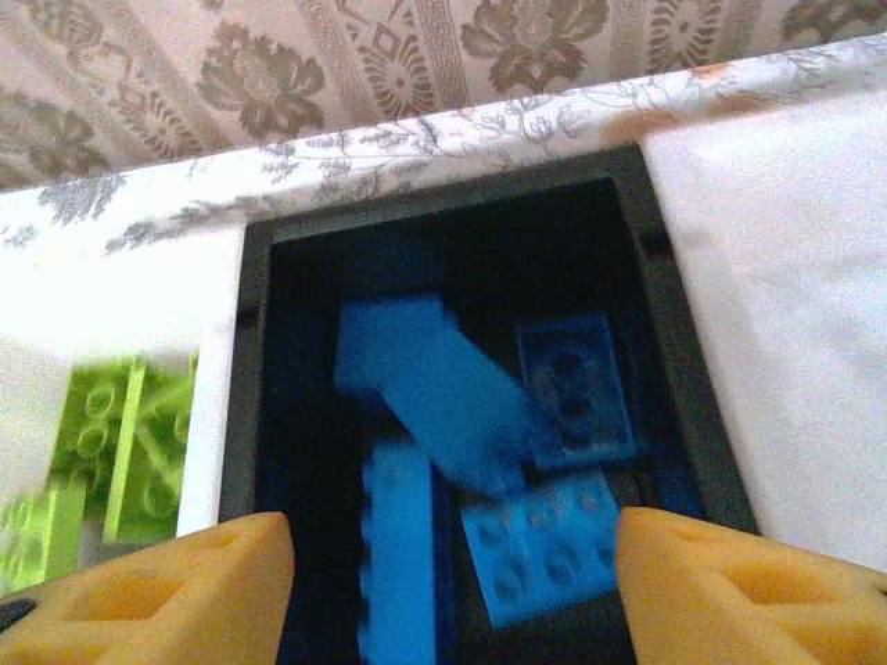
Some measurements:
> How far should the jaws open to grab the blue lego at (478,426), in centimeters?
about 4.7 centimeters
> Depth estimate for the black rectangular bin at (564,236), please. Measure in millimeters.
about 164 millimeters
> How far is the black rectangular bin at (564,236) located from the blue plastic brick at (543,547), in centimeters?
about 9.4 centimeters
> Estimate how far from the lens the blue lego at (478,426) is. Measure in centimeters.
about 16.4 centimeters
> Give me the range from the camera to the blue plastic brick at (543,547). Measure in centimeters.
about 16.3 centimeters
